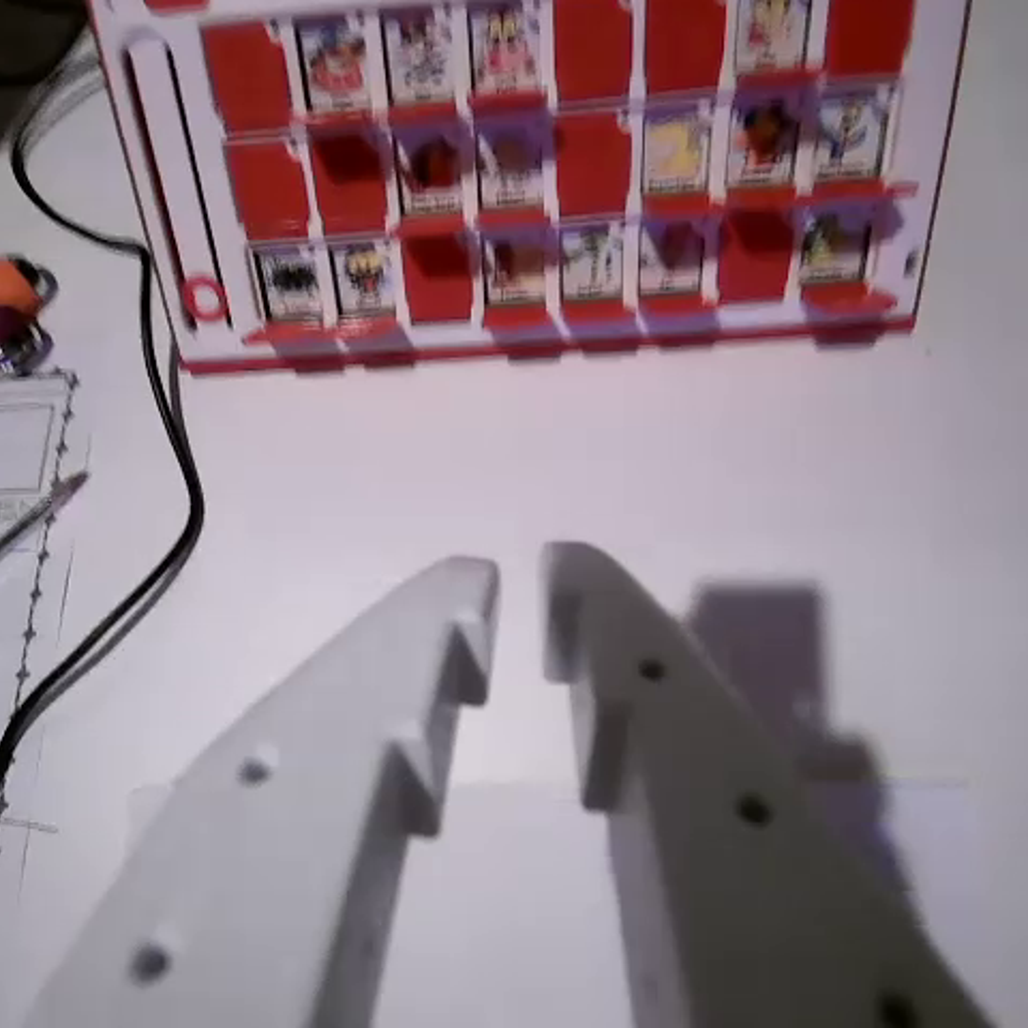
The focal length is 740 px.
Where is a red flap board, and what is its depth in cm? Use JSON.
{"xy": [247, 65], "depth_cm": 27.4}
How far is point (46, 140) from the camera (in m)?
0.389
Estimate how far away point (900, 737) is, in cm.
26.1
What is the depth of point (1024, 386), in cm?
29.5
